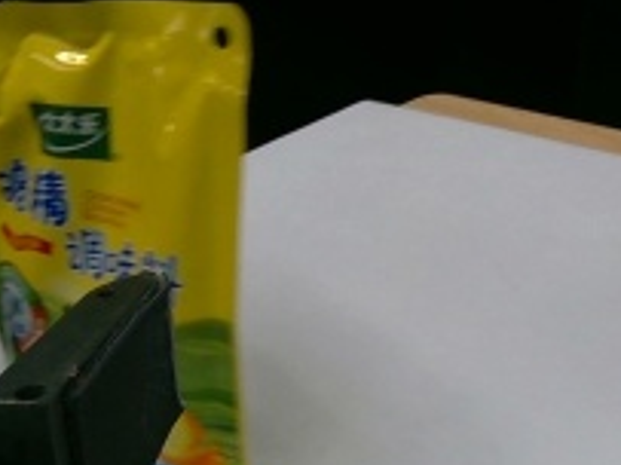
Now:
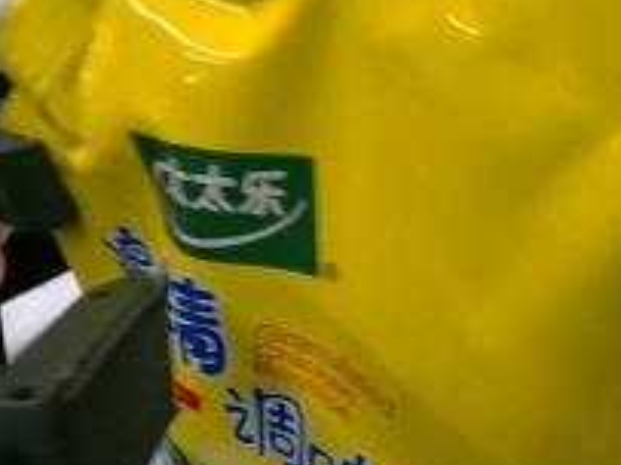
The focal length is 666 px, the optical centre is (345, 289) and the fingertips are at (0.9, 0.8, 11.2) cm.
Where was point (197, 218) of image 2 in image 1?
[59, 137]
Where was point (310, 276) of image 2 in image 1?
[107, 161]
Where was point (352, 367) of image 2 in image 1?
[126, 200]
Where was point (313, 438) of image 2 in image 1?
[109, 249]
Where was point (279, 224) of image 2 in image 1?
[95, 138]
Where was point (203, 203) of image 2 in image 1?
[62, 129]
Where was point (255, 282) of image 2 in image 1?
[83, 167]
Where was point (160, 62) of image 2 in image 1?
[46, 71]
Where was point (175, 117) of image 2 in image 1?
[54, 91]
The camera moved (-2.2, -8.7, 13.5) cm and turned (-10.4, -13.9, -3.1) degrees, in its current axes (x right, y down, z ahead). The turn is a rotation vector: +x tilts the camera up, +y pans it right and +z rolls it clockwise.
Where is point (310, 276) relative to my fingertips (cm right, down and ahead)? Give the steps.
Match in image 1: (107, 161)
Lens distortion: small
Without the rotation = (107, 161) rotated by (10.4, 13.9, 3.1) degrees = (281, 31)
Parallax in y = 31 - 276 = -245 px
Pixels from centre = 31 - 289 = -258 px
Depth = (focal length × move down - pixels from centre × move ahead) / parallax = (666 × (-8.7) - (-258) × 13.5) / (-245) = (-5794.2 - (-3483)) / (-245) = -2311.2 / (-245) = 9.4 cm
Right of the camera = (x - centre x) × depth / focal length = (310 - 345) × 9.4 / 666 = -0.5 cm
Down from the camera = (y - centre y) × depth / focal length = (276 - 289) × 9.4 / 666 = -0.2 cm
From the fingertips = (right, down, depth) - fingertips = (-0.5, -0.2, 9.4) - (0.9, 0.8, 11.2) = (-1.4, -1.0, -1.8) cm
Between the fingers? maybe
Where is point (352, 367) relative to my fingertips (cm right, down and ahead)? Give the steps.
Match in image 1: (126, 200)
Lens distortion: small
Without the rotation = (126, 200) rotated by (10.4, 13.9, 3.1) degrees = (298, 72)
Parallax in y = 72 - 367 = -295 px
Pixels from centre = 72 - 289 = -217 px
Depth = (focal length × move down - pixels from centre × move ahead) / parallax = (666 × (-8.7) - (-217) × 13.5) / (-295) = (-5794.2 - (-2929.5)) / (-295) = -2864.7 / (-295) = 9.7 cm
Right of the camera = (x - centre x) × depth / focal length = (352 - 345) × 9.7 / 666 = 0.1 cm
Down from the camera = (y - centre y) × depth / focal length = (367 - 289) × 9.7 / 666 = 1.1 cm
From the fingertips = (right, down, depth) - fingertips = (0.1, 1.1, 9.7) - (0.9, 0.8, 11.2) = (-0.8, 0.3, -1.5) cm
Between the fingers? yes
